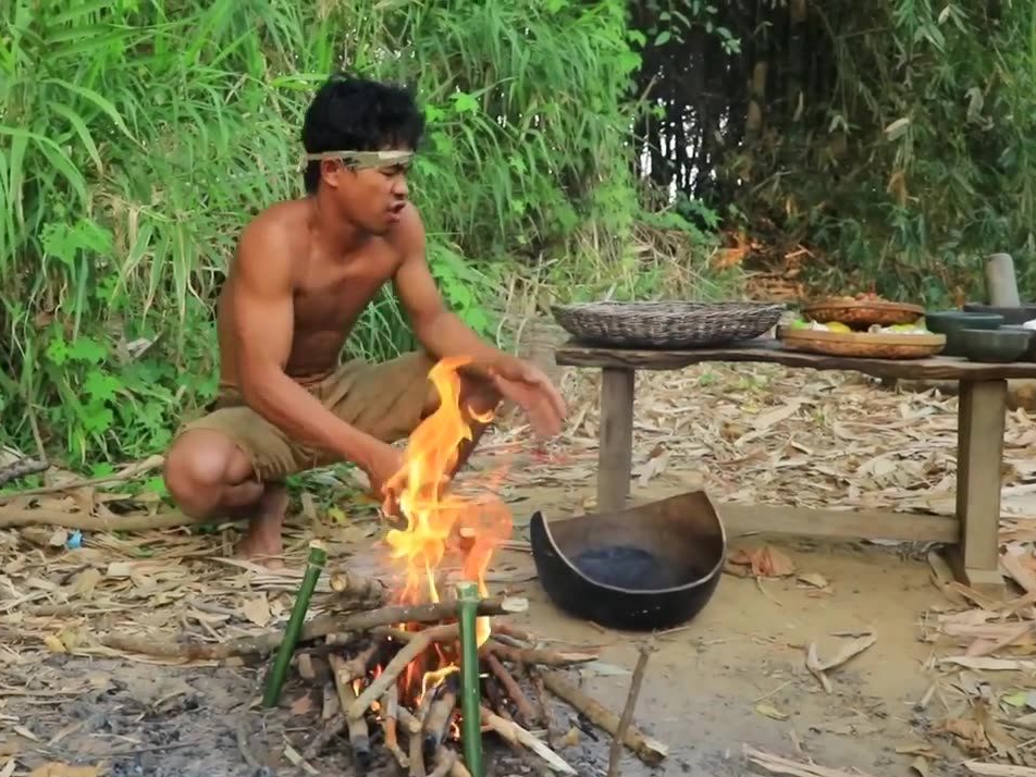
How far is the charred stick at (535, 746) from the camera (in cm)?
220.3
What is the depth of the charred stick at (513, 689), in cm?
231.1
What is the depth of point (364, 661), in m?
2.33
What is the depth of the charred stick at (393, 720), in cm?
215.6
